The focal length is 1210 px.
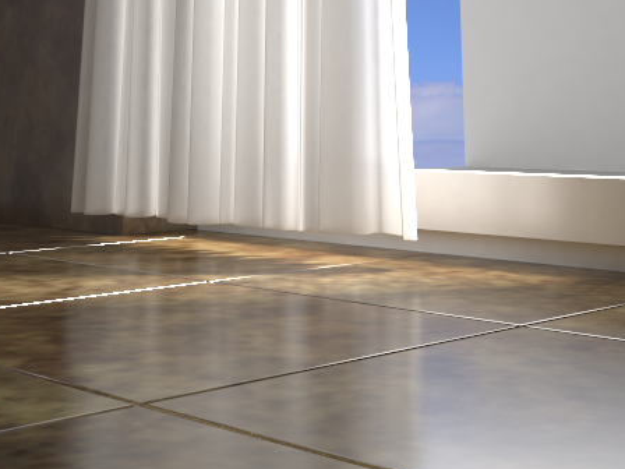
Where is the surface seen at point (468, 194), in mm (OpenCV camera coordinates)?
(162, -41, 1308)

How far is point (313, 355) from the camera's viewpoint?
0.80 m

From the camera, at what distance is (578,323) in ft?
3.01

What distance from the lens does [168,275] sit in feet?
3.89

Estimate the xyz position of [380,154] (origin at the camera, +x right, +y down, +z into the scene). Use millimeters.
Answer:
(68, -78, 1244)

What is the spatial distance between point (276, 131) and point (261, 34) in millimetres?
106

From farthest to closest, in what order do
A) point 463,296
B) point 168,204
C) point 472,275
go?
point 168,204
point 472,275
point 463,296

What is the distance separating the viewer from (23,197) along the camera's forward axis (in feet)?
5.63

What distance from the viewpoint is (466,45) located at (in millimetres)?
4355

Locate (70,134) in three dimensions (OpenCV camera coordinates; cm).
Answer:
(-32, -13, 163)

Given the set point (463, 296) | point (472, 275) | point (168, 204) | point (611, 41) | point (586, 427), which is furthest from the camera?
point (611, 41)

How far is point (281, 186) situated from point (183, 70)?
0.62ft

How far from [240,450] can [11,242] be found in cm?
96

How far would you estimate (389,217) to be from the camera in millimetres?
1247

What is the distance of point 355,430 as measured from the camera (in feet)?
2.03

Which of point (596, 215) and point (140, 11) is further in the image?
point (140, 11)

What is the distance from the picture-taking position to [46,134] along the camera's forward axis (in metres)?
1.67

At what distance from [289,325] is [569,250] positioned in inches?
17.3

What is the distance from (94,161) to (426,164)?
47.0ft

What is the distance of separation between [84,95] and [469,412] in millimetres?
961

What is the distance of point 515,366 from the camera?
77 cm

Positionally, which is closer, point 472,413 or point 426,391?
point 472,413

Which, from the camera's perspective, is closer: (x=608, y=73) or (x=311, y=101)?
(x=311, y=101)
